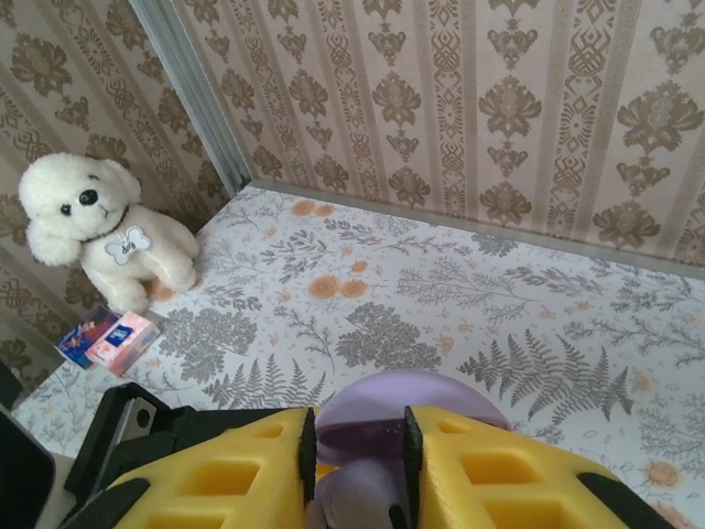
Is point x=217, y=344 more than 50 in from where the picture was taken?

No.

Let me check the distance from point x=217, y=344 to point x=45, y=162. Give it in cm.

30.4

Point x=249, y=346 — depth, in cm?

52.4

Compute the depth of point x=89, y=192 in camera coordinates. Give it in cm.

51.1

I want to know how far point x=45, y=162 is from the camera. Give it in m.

0.518

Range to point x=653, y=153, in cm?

43.3

